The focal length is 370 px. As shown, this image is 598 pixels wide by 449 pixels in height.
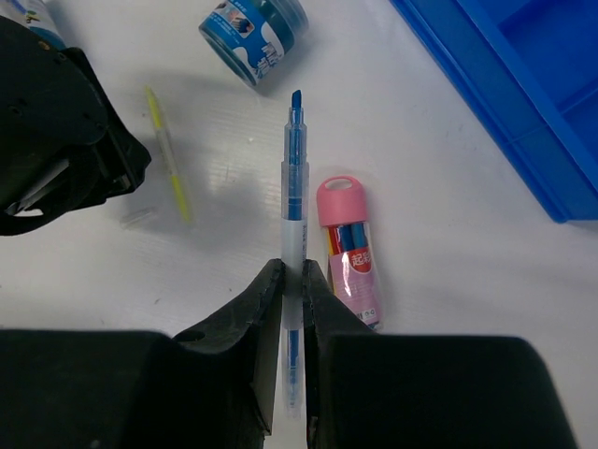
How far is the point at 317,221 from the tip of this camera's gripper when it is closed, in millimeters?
190

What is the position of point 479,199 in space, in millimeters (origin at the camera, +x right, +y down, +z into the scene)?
(156, -20, 329)

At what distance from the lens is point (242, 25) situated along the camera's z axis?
0.282m

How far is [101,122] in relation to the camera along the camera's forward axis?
15.5 centimetres

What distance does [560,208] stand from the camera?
30.8cm

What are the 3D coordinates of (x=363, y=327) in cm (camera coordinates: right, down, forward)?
(1.3, 2.4, 8.2)

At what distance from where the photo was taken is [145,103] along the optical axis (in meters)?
0.351

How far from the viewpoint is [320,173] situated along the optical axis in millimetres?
339

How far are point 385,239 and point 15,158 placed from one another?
10.67 inches

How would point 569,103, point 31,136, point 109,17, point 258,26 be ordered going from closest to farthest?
point 31,136
point 258,26
point 569,103
point 109,17

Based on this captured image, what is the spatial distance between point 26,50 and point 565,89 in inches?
15.17

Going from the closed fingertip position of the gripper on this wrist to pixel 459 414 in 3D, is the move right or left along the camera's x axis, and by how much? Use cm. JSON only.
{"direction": "right", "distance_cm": 1.8}

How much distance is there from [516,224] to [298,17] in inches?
10.26

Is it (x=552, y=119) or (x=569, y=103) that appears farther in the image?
(x=569, y=103)

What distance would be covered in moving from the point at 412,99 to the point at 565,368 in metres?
0.276

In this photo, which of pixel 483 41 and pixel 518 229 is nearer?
pixel 483 41

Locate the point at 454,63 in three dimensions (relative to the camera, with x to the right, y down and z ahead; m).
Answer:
(0.126, -0.136, 0.312)

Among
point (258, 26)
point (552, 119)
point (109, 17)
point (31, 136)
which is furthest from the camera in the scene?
point (109, 17)

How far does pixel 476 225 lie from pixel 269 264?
0.254 metres

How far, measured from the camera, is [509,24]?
0.298 m

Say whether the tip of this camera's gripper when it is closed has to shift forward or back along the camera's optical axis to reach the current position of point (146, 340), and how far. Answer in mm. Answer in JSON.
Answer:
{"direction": "back", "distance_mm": 116}

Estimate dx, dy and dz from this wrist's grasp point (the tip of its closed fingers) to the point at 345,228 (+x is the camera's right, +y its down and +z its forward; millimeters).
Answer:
(37, -13, 152)

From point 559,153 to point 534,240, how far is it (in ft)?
0.305

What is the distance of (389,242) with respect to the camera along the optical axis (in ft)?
1.095

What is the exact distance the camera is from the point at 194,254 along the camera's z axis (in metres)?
0.345

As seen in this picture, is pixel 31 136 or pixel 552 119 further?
pixel 552 119

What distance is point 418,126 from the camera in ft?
1.095
